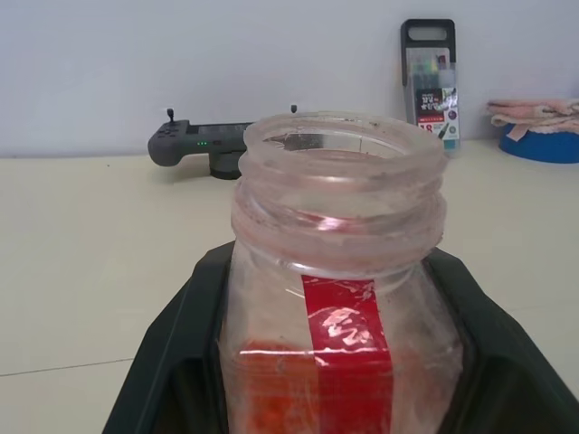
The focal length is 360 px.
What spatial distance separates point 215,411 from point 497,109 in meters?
0.62

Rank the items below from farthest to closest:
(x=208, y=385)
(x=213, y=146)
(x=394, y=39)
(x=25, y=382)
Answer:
(x=394, y=39)
(x=213, y=146)
(x=25, y=382)
(x=208, y=385)

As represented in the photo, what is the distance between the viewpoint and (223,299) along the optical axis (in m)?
0.07

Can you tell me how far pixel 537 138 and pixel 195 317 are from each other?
23.17 inches

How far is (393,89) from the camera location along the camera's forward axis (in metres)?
0.55

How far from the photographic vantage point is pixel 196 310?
0.07 meters

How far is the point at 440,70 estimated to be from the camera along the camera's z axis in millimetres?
506

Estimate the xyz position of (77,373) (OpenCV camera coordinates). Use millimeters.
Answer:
(-116, 85, 193)

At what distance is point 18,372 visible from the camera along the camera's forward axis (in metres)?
0.19

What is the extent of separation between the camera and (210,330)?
0.06 meters

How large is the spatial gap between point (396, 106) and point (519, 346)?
1.804 ft

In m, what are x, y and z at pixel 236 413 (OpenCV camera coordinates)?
(-0.010, 0.036, 0.065)

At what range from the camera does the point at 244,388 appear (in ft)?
0.21

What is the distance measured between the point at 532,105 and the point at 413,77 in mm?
171

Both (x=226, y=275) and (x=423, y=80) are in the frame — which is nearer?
(x=226, y=275)

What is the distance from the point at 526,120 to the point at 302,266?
568 millimetres

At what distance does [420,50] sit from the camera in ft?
1.66

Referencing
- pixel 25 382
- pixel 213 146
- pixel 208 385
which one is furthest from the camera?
pixel 213 146

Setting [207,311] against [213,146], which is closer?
[207,311]

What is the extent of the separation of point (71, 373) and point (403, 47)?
1.762 ft

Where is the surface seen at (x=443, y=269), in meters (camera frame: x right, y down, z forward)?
(0.032, 0.011, 0.074)

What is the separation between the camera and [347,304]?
2.54 inches

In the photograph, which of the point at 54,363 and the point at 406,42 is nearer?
the point at 54,363
